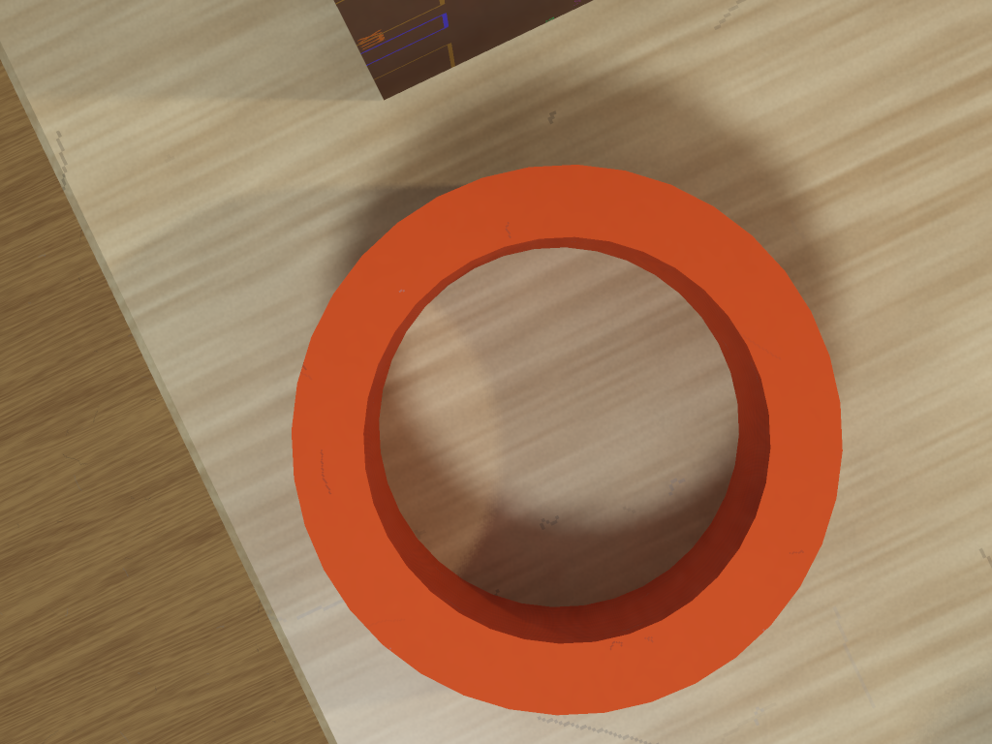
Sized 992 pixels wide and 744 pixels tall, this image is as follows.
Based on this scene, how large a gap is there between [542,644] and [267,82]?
133mm

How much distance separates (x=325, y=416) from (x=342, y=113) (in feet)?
0.256

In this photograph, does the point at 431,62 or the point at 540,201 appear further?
the point at 431,62

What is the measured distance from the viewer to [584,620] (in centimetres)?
39.4

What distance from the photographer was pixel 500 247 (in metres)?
0.365

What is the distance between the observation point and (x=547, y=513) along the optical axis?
414mm

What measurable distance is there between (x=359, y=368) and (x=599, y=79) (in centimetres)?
9.0

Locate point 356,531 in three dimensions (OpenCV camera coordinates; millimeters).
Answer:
(-26, 30, 366)

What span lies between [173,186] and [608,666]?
0.451 feet

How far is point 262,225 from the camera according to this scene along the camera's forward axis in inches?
16.26

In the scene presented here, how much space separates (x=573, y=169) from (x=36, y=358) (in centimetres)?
87.5

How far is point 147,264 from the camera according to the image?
0.413m

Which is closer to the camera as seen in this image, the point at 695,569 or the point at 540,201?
the point at 540,201

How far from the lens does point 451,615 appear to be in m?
0.367

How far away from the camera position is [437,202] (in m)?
0.365

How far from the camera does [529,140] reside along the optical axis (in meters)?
0.413

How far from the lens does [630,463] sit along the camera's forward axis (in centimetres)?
41.4

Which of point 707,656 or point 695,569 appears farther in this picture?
point 695,569

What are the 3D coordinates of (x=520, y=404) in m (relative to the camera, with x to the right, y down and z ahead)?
(0.005, 0.007, 0.414)

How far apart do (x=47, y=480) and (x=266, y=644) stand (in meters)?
0.166

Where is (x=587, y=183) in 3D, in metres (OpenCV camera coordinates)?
(0.017, -0.035, 0.365)
